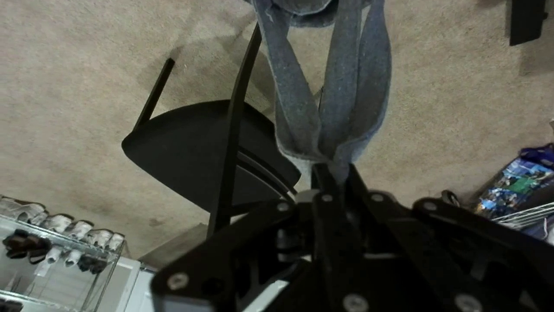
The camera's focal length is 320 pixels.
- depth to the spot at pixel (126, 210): 2.2 m.
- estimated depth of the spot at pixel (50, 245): 2.4 m.
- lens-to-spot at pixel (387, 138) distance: 1.4 m.
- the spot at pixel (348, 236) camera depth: 0.1 m.
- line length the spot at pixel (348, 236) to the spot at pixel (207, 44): 1.2 m.
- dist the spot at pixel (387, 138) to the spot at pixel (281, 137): 1.4 m.
